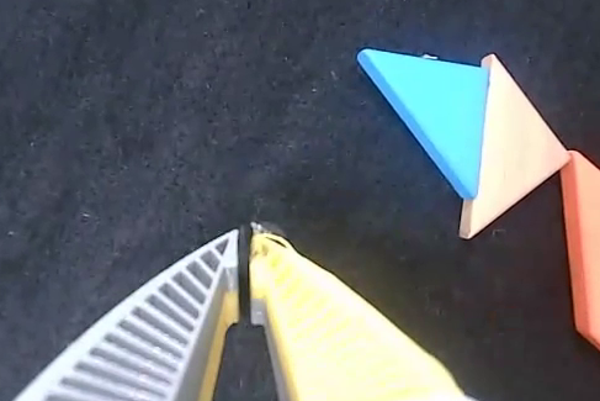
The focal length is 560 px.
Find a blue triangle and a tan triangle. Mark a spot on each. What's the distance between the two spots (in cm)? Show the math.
Blue triangle: at (439, 96), depth ≈ 14.8 cm
Tan triangle: at (524, 152), depth ≈ 14.8 cm
Offset in the image plane ≈ 2.7 cm
Depth offset = 14.8 − 14.8 = 0.0 cm
Total distance = √(offset in the image plane² + depth offset²) = √(2.7² + 0.0²) = 2.7 cm
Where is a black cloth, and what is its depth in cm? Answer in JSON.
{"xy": [129, 80], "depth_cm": 15.3}
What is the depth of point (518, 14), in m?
0.159
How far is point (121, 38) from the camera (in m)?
0.153
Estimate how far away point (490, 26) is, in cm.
15.9
